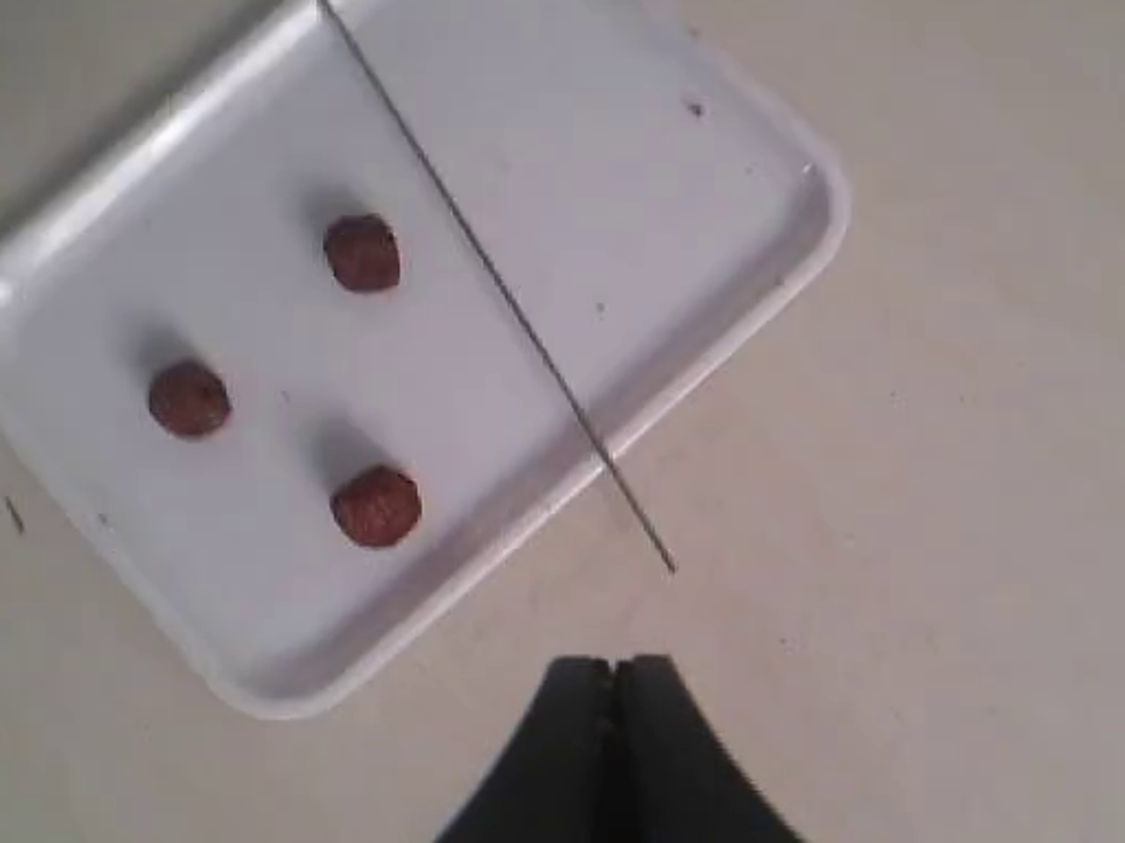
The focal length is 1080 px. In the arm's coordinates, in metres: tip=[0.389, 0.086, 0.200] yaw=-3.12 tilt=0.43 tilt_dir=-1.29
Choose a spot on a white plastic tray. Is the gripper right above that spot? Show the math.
White plastic tray: at (649, 203)
Going straight down, the gripper lands at: (676, 587)
Error right in the image ~ -0.012 m
Error up in the image ~ 0.130 m
Image right, in the arm's axes = (cos(yaw), sin(yaw)) = (cos(-3.12), sin(-3.12)) = (-1.000, -0.022)
Image up, in the arm's axes = (-sin(yaw), cos(yaw)) = (0.022, -1.000)
Move = error right * image right + error up * image up = -0.012 * (-1.000, -0.022) + 0.130 * (0.022, -1.000) = (0.015, -0.130) m
New position = tip + move = (0.389, 0.086) + (0.015, -0.130) = (0.404, -0.044) m
Distance to move = sqrt(0.015**2 + (-0.130)**2) = 0.131 m
Lined up (within 0.02 m)? 0.131 >= 0.02, so no
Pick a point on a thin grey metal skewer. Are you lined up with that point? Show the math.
Thin grey metal skewer: at (328, 7)
Going straight down, the gripper lands at: (676, 587)
Error right in the image ~ -0.132 m
Error up in the image ~ 0.204 m
Image right, in the arm's axes = (cos(yaw), sin(yaw)) = (cos(-3.12), sin(-3.12)) = (-1.000, -0.022)
Image up, in the arm's axes = (-sin(yaw), cos(yaw)) = (0.022, -1.000)
Move = error right * image right + error up * image up = -0.132 * (-1.000, -0.022) + 0.204 * (0.022, -1.000) = (0.136, -0.201) m
New position = tip + move = (0.389, 0.086) + (0.136, -0.201) = (0.525, -0.115) m
Distance to move = sqrt(0.136**2 + (-0.201)**2) = 0.243 m
Lined up (within 0.02 m)? 0.243 >= 0.02, so no
